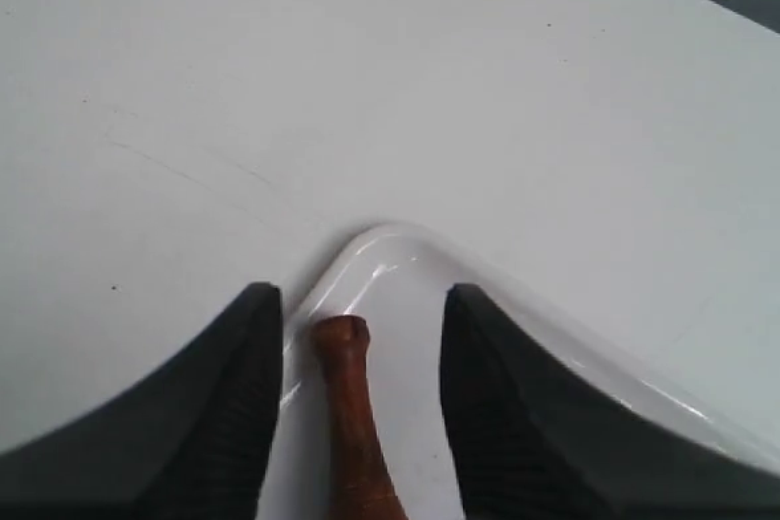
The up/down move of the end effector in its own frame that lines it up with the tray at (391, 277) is 6.9 cm down.
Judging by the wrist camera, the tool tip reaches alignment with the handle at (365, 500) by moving down.
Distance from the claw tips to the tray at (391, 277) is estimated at 17.3 cm.
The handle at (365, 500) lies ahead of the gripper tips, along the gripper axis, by 8.0 cm.
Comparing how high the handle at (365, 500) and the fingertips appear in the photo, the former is lower.
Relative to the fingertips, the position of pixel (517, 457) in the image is lower.
